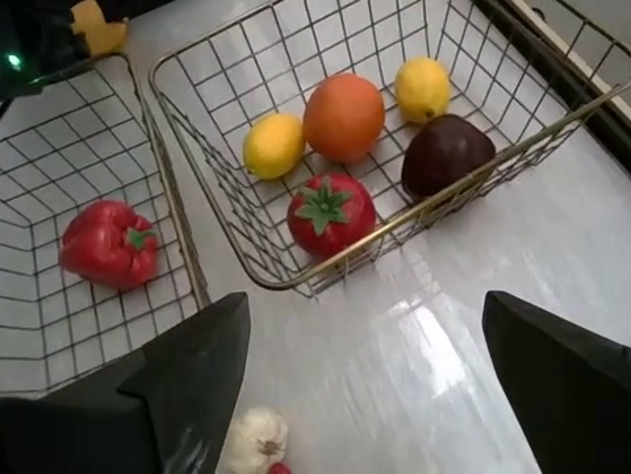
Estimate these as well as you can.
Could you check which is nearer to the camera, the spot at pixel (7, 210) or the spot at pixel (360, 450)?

The spot at pixel (360, 450)

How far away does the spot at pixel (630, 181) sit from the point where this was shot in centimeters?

36.2 centimetres

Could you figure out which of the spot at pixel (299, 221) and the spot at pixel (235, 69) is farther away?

The spot at pixel (235, 69)

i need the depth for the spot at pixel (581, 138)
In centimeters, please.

38.6 centimetres

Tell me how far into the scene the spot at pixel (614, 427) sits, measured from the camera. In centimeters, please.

6.2 centimetres

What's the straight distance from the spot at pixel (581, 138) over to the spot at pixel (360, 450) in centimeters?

33.7 centimetres

